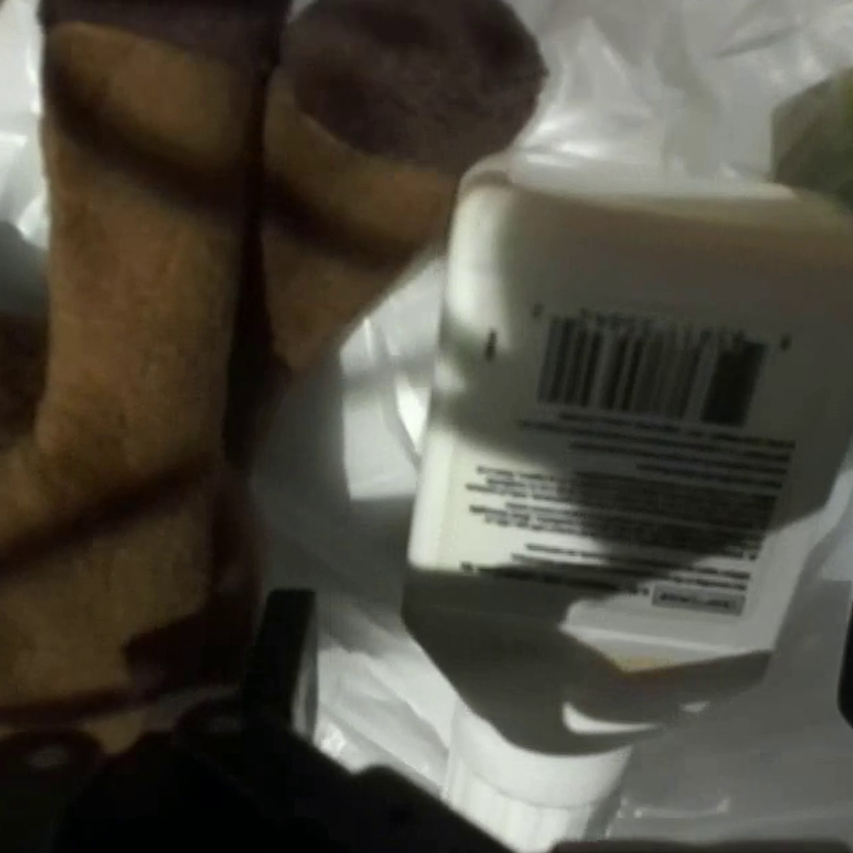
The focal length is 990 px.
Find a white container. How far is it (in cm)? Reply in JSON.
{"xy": [672, 307], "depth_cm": 11.6}
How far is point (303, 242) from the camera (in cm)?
12.9
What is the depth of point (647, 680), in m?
0.146
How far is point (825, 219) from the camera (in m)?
0.119
